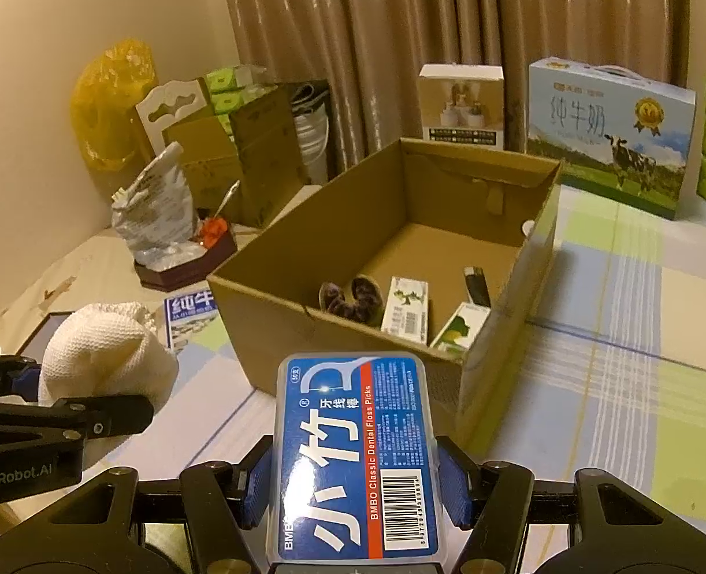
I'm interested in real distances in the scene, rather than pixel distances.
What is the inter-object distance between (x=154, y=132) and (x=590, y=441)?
1.482 metres

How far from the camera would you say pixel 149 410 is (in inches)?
6.95

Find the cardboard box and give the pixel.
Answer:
[357, 318]

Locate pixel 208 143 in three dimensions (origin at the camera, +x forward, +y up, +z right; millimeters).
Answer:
(1182, 431, -419)

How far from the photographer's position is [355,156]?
5.885ft

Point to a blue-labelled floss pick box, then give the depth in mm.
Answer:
(357, 456), 117 mm

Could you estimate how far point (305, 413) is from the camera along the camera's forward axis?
0.128 m

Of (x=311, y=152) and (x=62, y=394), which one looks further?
(x=311, y=152)

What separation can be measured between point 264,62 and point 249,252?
5.909 ft

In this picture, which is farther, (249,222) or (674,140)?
(249,222)

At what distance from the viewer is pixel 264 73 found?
4.707ft

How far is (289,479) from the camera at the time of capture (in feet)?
0.367

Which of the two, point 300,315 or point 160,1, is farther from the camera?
point 160,1

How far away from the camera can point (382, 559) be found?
0.094m

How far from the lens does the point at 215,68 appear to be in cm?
185.4

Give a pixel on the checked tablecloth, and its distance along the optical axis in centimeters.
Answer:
(675, 381), 33.3 centimeters

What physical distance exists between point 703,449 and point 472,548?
37.0 centimetres

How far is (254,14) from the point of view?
1672 millimetres

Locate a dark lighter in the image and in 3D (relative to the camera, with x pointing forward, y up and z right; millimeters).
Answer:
(476, 284), at (471, 4, 138)

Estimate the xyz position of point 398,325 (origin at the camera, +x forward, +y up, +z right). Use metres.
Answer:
(0.370, -0.033, 0.039)

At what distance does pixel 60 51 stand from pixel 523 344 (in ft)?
5.696
